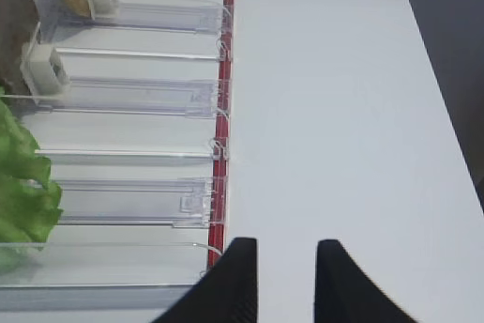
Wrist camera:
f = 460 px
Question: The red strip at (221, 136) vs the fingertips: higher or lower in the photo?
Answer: higher

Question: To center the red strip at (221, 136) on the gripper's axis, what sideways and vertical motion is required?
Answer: left 2.2 in and down 1.8 in

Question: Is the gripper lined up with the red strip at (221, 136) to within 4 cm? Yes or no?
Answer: no

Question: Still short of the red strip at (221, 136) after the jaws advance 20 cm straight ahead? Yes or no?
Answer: yes

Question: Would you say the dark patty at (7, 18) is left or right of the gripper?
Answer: left

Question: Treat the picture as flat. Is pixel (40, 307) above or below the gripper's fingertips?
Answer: below

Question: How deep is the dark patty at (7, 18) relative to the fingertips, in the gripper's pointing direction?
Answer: around 8.8 in

